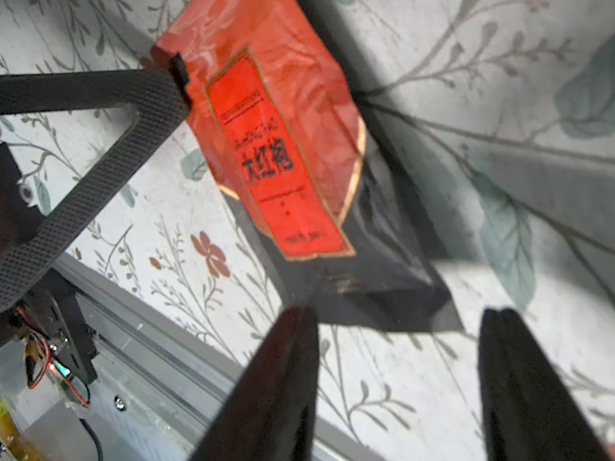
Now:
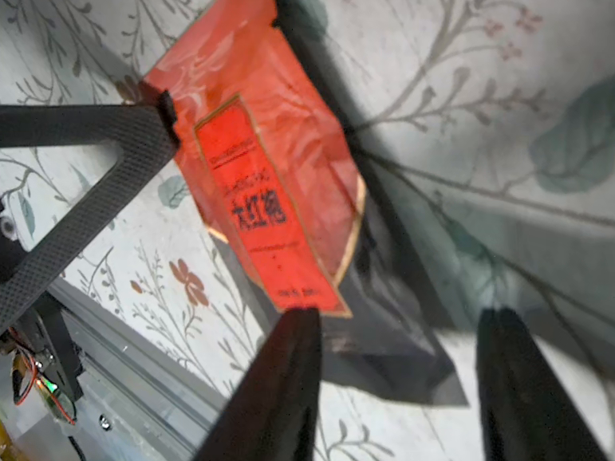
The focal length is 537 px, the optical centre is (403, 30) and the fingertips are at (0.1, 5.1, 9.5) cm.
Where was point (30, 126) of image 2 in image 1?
[48, 92]
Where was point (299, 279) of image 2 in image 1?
[306, 223]
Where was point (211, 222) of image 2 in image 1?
[223, 180]
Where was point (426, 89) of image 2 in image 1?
[454, 46]
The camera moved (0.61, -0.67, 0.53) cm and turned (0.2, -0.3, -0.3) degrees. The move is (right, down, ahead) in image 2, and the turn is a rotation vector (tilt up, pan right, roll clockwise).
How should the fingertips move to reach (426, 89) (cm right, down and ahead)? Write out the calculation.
Same point in image 1: (454, 46)
Lens distortion: small
With the camera's turn undone = (454, 46) rotated by (-0.2, 0.3, 0.3) degrees = (457, 48)
Disparity in y = 48 - 89 = -41 px
Pixels from centre = 48 - 30 = 18 px
Depth = (focal length * move down - pixels from centre * move ahead) / disparity = (537 * (-0.67) - 18 * 0.53) / (-41) = (-359.79 - 9.54) / (-41) = -369.33 / (-41) = 9.0 cm
Right of the camera = (x - centre x) * depth / focal length = (426 - 403) * 9.0 / 537 = 0.4 cm
Down from the camera = (y - centre y) * depth / focal length = (89 - 30) * 9.0 / 537 = 1.0 cm
From the fingertips = (right, down, depth) - fingertips = (0.4, 1.0, 9.0) - (0.1, 5.1, 9.5) = (0.3, -4.1, -0.5) cm
Between the fingers? no
